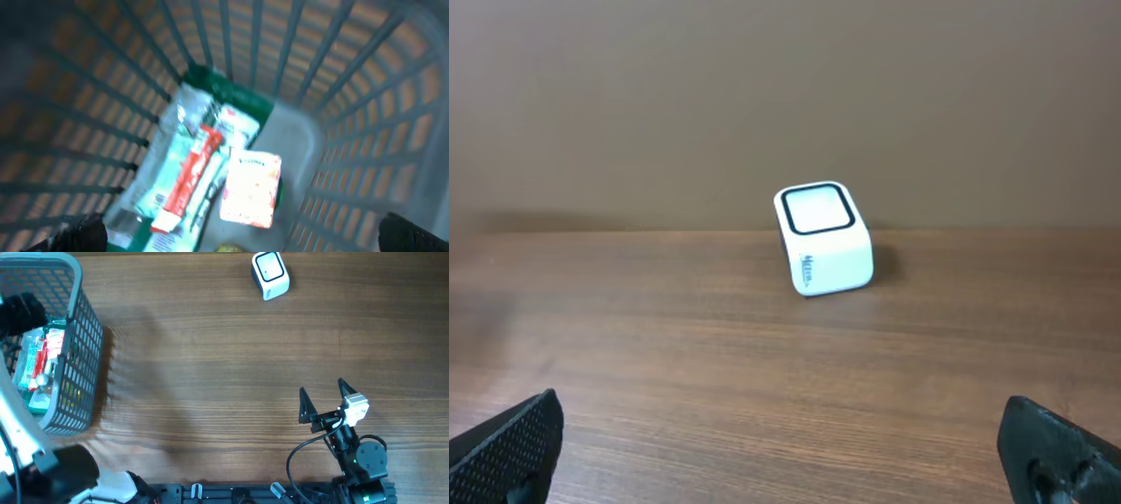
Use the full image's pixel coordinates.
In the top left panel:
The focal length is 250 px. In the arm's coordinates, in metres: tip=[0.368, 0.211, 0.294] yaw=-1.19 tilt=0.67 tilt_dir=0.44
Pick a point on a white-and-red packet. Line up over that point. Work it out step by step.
White-and-red packet: at (249, 188)
Where the gripper would land: (254, 207)
Gap right in the image ≈ -0.005 m
Gap up in the image ≈ 0.018 m
Image right, in the arm's axes = (cos(yaw), sin(yaw)) = (cos(-1.19), sin(-1.19)) = (0.372, -0.928)
Image up, in the arm's axes = (-sin(yaw), cos(yaw)) = (0.928, 0.372)
Move = gap right × image right + gap up × image up = -0.005 × (0.372, -0.928) + 0.018 × (0.928, 0.372) = (0.015, 0.011) m
Target = tip + move = (0.368, 0.211) + (0.015, 0.011) = (0.383, 0.222) m
Distance to move = √(0.015² + 0.011²) = 0.019 m
Already lined up (within 0.02 m)? 0.019 < 0.02, so yes
